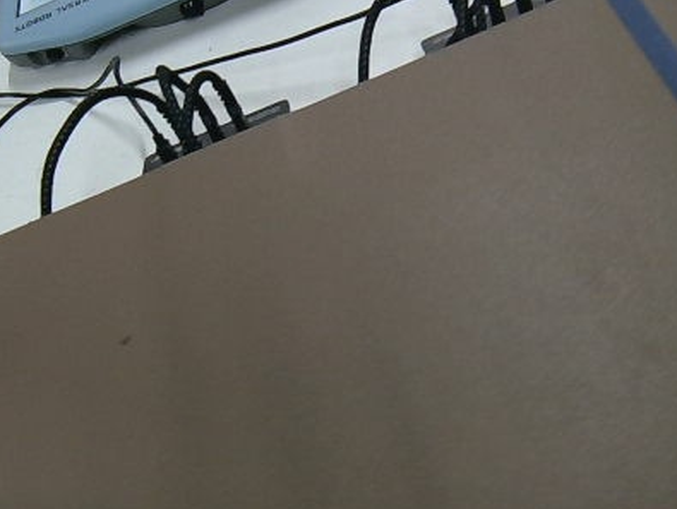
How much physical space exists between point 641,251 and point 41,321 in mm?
218

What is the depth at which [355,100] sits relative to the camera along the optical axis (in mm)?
321

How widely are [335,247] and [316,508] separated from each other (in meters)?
0.093

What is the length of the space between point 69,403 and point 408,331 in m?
0.125

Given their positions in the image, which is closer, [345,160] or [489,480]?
[489,480]

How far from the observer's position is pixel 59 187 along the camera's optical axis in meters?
0.515

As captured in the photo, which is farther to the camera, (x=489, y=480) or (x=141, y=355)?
(x=141, y=355)

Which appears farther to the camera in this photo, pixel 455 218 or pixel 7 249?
pixel 7 249

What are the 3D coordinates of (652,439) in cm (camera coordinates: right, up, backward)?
(8.4, -5.0, -21.4)

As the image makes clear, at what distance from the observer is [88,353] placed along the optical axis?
0.290m

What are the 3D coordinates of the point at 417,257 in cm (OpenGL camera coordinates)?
(2.7, -0.1, -27.0)

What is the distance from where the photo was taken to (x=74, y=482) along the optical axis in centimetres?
26.1

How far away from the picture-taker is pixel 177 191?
32.4 centimetres

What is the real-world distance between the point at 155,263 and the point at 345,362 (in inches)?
3.70

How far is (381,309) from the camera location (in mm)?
262

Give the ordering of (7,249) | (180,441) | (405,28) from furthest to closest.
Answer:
(405,28)
(7,249)
(180,441)

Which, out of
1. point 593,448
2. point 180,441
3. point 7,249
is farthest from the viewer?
point 7,249

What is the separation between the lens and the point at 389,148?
11.85 inches

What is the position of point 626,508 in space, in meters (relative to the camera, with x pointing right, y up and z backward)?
(0.075, -0.066, -0.206)

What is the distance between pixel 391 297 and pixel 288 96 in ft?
0.839

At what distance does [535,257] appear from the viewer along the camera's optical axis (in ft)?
0.840

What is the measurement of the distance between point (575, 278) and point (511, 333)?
2.7 centimetres

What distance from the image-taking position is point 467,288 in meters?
0.257
